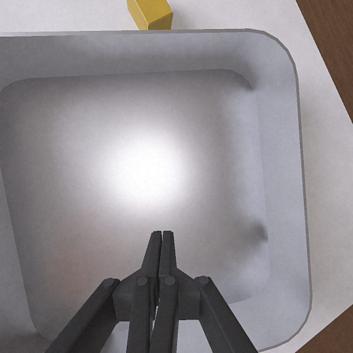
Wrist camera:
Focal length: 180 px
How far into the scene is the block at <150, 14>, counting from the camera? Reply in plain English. It's 0.183 meters away.
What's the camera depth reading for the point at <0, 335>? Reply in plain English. Close to 0.172 meters.
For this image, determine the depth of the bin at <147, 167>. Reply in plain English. About 0.222 meters.
